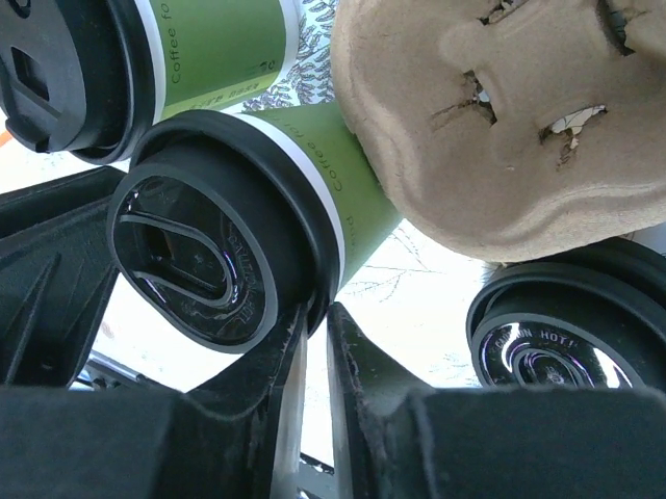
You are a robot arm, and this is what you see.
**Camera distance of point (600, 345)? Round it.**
The range from the camera to point (600, 345) is 0.16 m.

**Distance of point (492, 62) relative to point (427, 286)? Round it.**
A straight line from point (427, 286) to point (492, 62) would be 0.12 m long.

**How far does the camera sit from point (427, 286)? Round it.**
From where the picture was taken, point (427, 286) is about 0.25 m away.

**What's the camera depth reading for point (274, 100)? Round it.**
Point (274, 100) has a depth from the camera of 0.25 m.

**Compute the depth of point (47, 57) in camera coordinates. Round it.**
In camera coordinates, point (47, 57) has a depth of 0.15 m.

